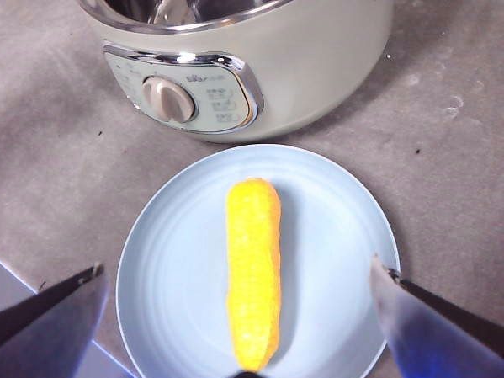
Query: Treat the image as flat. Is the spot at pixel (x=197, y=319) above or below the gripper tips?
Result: below
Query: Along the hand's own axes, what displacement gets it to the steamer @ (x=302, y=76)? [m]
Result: right 0.042 m, up 0.058 m, forward 0.160 m
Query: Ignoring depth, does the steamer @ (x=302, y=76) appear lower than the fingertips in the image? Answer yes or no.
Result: no
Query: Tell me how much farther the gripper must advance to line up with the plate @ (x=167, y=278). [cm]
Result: 14.0 cm
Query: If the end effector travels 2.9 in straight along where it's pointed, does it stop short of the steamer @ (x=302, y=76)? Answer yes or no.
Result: yes
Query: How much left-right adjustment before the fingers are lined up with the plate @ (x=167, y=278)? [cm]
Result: left 5.7 cm
